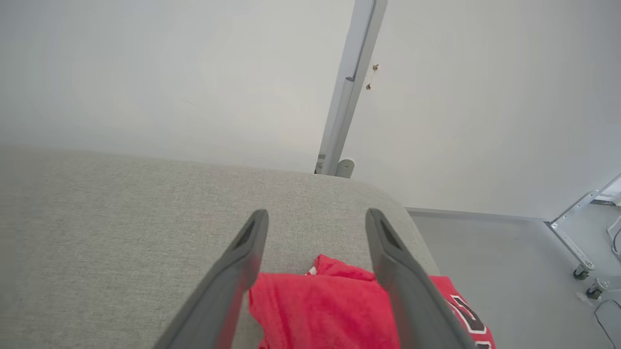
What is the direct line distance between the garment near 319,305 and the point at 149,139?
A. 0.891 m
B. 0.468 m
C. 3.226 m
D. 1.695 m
B
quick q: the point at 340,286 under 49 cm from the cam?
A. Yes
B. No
A
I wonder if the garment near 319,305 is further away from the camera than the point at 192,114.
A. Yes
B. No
B
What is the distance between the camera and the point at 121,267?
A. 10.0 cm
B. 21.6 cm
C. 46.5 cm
B
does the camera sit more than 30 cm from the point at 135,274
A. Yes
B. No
B
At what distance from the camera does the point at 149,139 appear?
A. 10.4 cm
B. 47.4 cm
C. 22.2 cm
B
